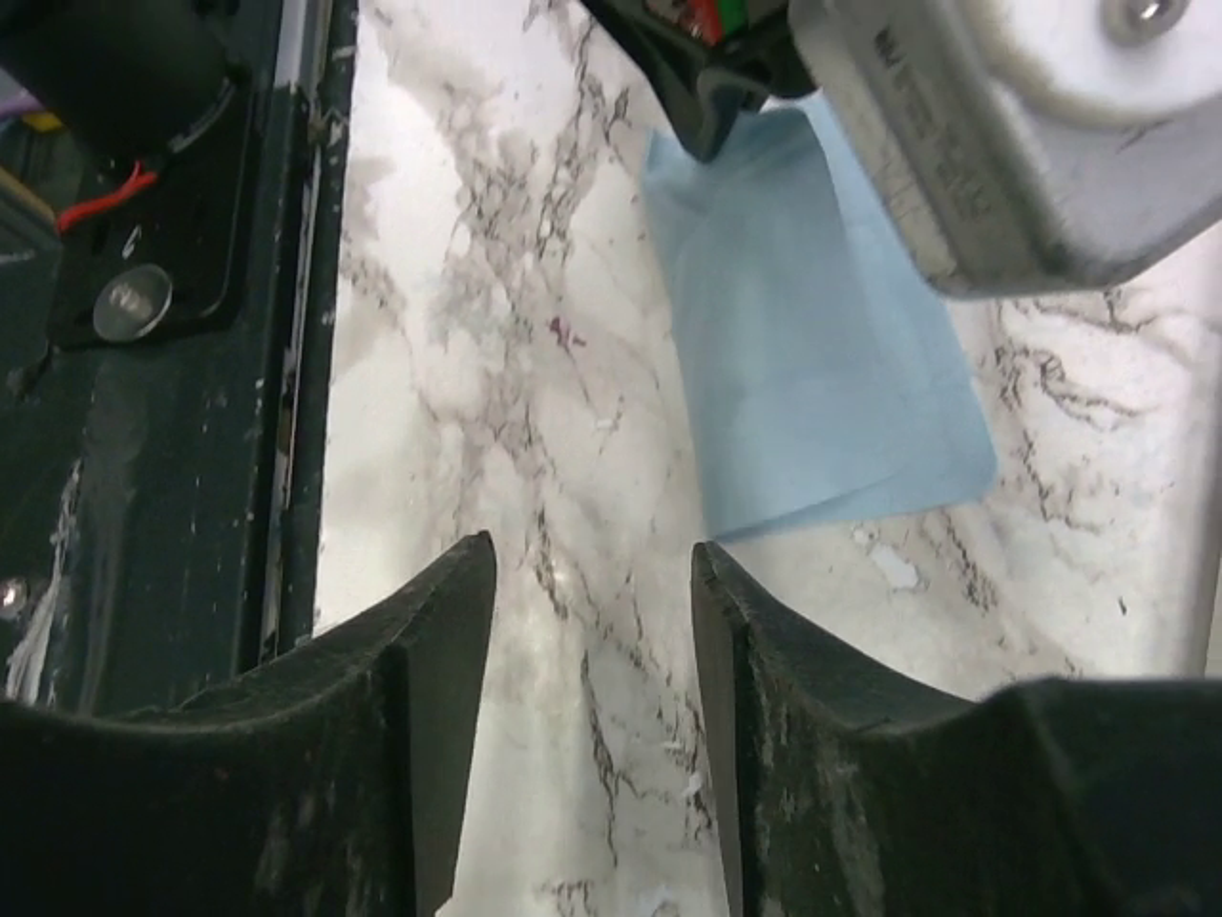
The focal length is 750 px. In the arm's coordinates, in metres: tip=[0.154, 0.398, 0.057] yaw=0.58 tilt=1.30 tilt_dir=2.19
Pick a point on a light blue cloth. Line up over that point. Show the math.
Light blue cloth: at (833, 409)
Spot straight below the gripper: (624, 612)
Error right in the picture ~ 0.057 m
Error up in the picture ~ 0.049 m
Picture right, in the arm's axes = (cos(yaw), sin(yaw)) = (cos(0.58), sin(0.58)) = (0.836, 0.548)
Picture up, in the arm's axes = (-sin(yaw), cos(yaw)) = (-0.548, 0.836)
Move = error right * picture right + error up * picture up = 0.057 * (0.836, 0.548) + 0.049 * (-0.548, 0.836) = (0.021, 0.072) m
Goal = tip + move = (0.154, 0.398) + (0.021, 0.072) = (0.175, 0.470) m
Distance to move = sqrt(0.021**2 + 0.072**2) = 0.075 m
Lined up already (within 0.02 m)? 0.075 >= 0.02, so no
